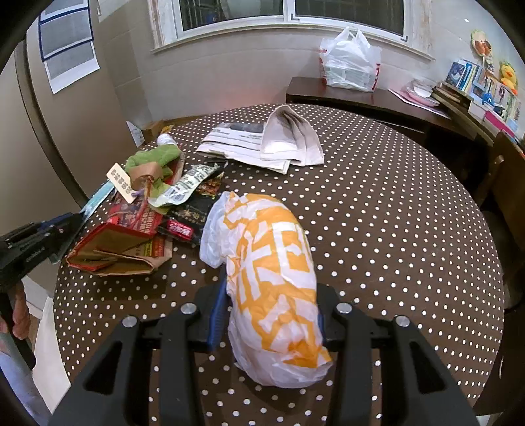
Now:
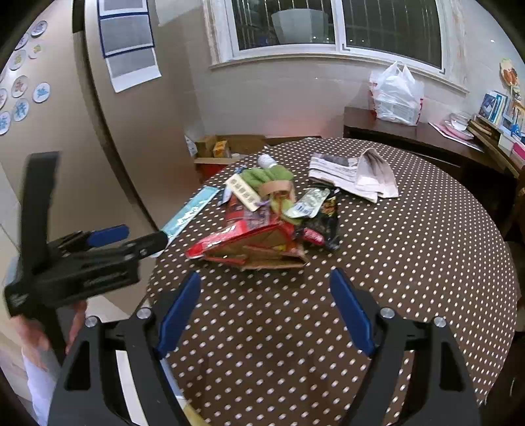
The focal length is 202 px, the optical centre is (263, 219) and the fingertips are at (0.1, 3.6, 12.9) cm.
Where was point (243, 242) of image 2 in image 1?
[90, 246]
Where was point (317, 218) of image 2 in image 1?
[192, 204]
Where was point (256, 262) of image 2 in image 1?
[111, 268]
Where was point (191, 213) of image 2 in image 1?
[89, 213]
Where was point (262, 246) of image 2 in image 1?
[107, 250]
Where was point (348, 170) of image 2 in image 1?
[259, 137]
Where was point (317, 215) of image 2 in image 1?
[189, 200]
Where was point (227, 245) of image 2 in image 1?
[81, 251]
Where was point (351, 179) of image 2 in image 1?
[257, 147]
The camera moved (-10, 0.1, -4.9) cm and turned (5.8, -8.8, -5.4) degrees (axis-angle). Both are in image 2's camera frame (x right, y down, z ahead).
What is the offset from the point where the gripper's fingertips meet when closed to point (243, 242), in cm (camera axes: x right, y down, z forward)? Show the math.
In image 1: (90, 246)
Lens distortion: too large to triangulate
Depth ≈ 18.0 cm
Right of the camera = (x - centre x) × depth / focal length = (243 - 263) × 18.0 / 202 = -1.8 cm
Down from the camera = (y - centre y) × depth / focal length = (242 - 219) × 18.0 / 202 = 2.0 cm
From the fingertips = (right, down, depth) - fingertips = (-1.8, 2.0, 18.0) - (0.1, 3.6, 12.9) = (-1.9, -1.6, 5.1) cm
Between the fingers? no
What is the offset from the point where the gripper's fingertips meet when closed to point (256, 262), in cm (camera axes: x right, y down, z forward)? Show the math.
In image 1: (111, 268)
Lens distortion: too large to triangulate
Depth ≈ 18.7 cm
Right of the camera = (x - centre x) × depth / focal length = (256 - 263) × 18.7 / 202 = -0.6 cm
Down from the camera = (y - centre y) × depth / focal length = (262 - 219) × 18.7 / 202 = 4.0 cm
From the fingertips = (right, down, depth) - fingertips = (-0.6, 4.0, 18.7) - (0.1, 3.6, 12.9) = (-0.7, 0.4, 5.8) cm
Between the fingers? no
